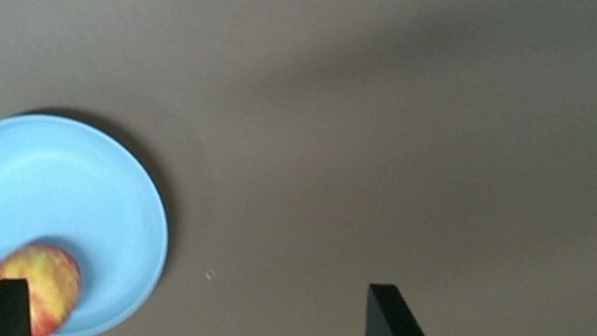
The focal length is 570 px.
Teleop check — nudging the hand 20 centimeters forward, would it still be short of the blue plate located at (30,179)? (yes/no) Yes
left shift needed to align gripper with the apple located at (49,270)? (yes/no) Yes
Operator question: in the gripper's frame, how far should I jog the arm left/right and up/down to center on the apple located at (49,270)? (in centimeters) Left: 13.8 centimeters and down: 9.7 centimeters
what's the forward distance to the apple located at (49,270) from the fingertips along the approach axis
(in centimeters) Approx. 27.9 centimeters
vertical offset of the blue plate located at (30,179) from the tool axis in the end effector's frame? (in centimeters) Down: 3.1 centimeters
